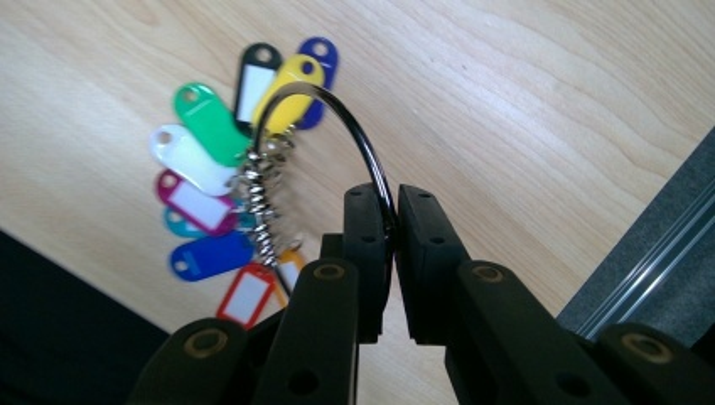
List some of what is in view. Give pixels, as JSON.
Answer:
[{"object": "key ring", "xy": [358, 144]}]

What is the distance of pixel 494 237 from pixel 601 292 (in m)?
1.07

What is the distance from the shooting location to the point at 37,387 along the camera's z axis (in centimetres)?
21.4

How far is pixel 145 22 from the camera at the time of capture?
0.18 meters

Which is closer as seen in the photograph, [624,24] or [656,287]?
[624,24]

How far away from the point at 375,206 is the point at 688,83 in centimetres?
22.2

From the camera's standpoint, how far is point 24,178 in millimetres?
189

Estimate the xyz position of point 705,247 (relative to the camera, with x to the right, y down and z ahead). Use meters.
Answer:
(0.990, 0.128, 1.034)

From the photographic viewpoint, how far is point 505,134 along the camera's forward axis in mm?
203

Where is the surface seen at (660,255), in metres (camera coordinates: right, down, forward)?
(0.862, 0.152, 1.033)

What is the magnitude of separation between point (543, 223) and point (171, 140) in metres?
0.21

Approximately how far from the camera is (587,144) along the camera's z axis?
0.678ft

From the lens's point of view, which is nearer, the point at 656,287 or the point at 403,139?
the point at 403,139

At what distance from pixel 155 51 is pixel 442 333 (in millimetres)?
191

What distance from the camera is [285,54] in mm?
189

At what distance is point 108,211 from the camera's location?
0.20m

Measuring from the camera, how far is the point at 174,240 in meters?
0.20

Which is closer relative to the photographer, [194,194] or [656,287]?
[194,194]
